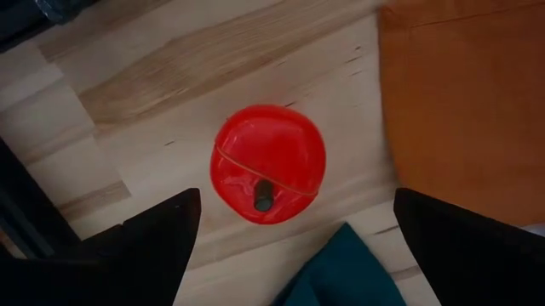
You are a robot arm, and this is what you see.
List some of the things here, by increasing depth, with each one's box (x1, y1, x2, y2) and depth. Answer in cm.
1. orange cloth: [380, 0, 545, 225]; 15.3 cm
2. teal cloth: [272, 224, 405, 306]; 17.1 cm

